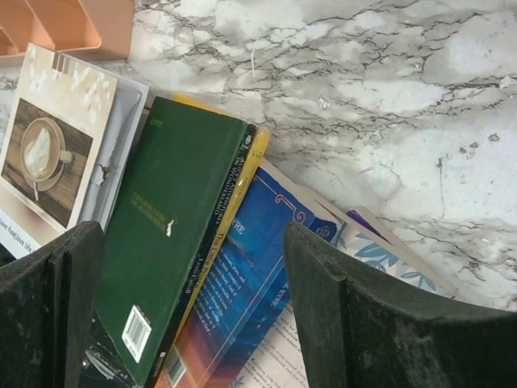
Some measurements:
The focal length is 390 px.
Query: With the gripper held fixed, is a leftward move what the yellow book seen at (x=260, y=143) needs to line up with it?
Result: Yes
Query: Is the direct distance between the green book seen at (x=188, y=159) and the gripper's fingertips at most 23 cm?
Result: Yes
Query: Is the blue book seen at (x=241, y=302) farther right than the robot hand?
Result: Yes
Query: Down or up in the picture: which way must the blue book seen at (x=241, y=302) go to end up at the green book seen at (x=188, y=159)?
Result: Up
